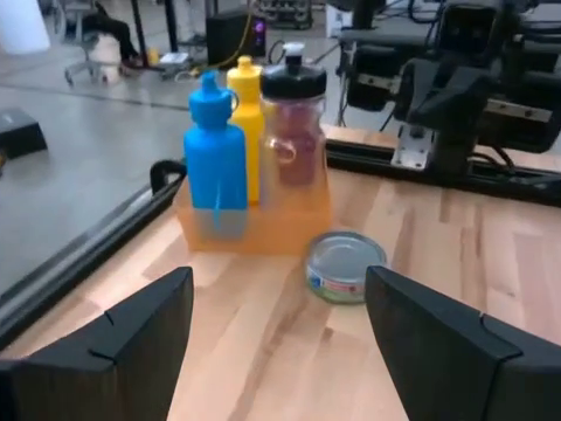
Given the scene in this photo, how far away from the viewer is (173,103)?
3642mm

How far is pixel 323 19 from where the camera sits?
6.371 metres

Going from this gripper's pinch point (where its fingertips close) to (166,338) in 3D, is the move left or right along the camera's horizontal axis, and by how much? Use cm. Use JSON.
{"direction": "left", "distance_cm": 2.5}

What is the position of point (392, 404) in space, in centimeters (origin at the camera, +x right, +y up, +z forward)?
(9.0, -15.7, 31.3)

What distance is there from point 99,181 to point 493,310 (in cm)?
243.3

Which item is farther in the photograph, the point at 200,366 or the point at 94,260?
the point at 94,260

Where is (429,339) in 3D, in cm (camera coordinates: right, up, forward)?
(3.0, -2.6, 7.9)

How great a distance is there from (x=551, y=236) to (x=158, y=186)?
1.809 feet

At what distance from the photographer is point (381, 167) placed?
62.4 cm

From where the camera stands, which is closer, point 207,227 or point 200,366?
point 200,366

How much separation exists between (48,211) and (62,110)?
73.20 inches

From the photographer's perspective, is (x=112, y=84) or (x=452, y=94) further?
(x=112, y=84)

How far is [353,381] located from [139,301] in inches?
11.62

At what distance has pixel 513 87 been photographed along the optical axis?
33.7 cm

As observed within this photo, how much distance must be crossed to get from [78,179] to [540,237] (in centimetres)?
254.1

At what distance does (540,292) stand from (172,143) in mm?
2762

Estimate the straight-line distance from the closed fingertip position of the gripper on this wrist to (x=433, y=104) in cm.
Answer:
26.3

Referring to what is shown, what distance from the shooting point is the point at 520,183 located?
56.4cm

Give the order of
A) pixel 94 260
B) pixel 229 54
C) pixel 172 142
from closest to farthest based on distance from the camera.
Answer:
pixel 94 260 < pixel 172 142 < pixel 229 54

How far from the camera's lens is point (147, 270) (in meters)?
0.439

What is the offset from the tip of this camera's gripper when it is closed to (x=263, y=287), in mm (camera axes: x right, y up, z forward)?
(-20, -65, 311)

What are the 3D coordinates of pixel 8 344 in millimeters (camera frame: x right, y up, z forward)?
(-266, -131, 344)

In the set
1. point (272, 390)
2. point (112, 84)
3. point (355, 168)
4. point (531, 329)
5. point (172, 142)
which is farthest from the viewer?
point (112, 84)

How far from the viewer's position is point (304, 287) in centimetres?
42.2

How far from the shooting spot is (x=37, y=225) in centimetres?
198.9

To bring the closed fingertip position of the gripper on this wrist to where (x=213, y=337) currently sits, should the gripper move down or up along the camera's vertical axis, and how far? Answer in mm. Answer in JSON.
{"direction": "down", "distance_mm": 103}

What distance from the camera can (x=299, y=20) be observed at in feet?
20.105
